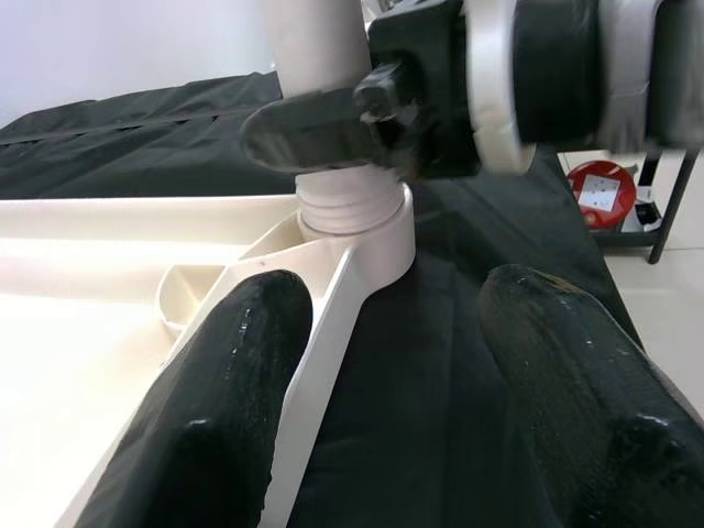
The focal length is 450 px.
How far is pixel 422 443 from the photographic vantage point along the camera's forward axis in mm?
143

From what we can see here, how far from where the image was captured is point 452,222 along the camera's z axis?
0.24 metres

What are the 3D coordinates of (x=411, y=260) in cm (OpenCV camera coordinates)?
(2.7, -0.2, 21.5)

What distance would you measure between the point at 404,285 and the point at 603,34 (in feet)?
0.41

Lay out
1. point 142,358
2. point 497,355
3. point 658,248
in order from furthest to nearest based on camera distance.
point 658,248 → point 142,358 → point 497,355

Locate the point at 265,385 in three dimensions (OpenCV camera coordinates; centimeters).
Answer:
(-1.3, 1.8, 6.6)

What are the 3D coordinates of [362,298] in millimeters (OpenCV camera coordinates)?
(3, 15, 196)

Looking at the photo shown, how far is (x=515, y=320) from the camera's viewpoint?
0.08 meters

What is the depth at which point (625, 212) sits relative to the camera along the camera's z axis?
93.3 cm

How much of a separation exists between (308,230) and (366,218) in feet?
0.09

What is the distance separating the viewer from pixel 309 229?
0.20 m

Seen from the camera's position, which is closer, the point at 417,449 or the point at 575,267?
the point at 417,449

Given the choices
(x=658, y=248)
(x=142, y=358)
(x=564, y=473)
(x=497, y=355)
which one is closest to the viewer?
(x=564, y=473)

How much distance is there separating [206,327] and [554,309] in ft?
0.19

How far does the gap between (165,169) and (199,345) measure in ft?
1.06

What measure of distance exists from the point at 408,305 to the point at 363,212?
0.05 m

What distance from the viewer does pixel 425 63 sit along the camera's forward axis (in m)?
0.12

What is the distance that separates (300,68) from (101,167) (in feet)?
1.01

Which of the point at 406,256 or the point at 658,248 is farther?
the point at 658,248

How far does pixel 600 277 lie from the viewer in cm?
19.6

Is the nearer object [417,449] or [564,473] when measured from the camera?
[564,473]

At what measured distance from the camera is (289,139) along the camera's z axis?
14.9 cm

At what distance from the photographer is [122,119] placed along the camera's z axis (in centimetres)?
46.5
